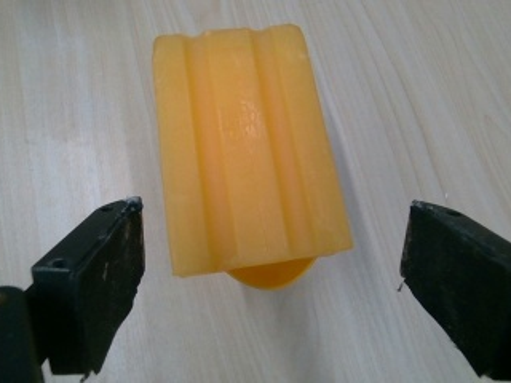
i wonder if the orange ribbed block is wider than 0.2m
Yes or no?
no
How far is the orange ribbed block from me, looking through this camera?
about 0.136m
Give me a length estimate for the orange ribbed block.
about 0.118m
